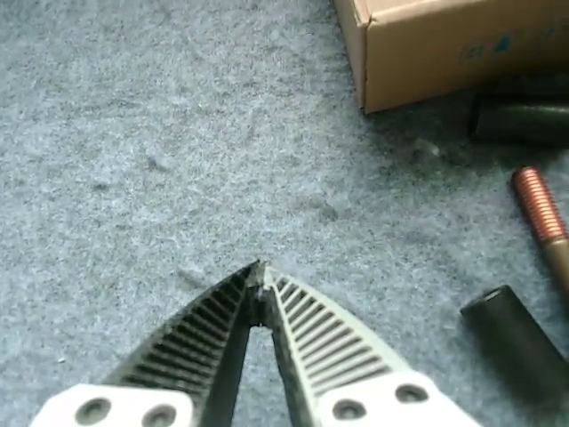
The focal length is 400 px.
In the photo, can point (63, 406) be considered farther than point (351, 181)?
No

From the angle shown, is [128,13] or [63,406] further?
[128,13]

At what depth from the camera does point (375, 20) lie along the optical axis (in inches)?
4.64

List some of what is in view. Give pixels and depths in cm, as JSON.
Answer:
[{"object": "loose sleeve", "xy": [516, 342], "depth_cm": 12.2}, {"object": "loose bolt", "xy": [541, 218], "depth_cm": 13.7}]

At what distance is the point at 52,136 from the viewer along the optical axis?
205 mm

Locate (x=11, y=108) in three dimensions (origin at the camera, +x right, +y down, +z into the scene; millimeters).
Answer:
(-148, -57, 218)

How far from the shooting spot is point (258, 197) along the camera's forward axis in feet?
0.558

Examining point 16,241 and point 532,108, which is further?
point 16,241

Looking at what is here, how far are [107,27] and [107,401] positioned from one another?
0.210 meters

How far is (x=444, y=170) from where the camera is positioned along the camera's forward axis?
0.156 m

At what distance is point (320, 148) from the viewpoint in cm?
17.0

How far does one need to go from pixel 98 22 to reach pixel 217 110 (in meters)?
0.098

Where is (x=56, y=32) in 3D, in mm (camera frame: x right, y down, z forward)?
(-129, -102, 227)

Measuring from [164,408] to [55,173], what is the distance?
165mm

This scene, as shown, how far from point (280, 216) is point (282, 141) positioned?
0.034 meters

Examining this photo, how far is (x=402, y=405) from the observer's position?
0.073m

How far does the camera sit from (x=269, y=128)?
17.9 cm

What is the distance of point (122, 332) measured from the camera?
0.546ft
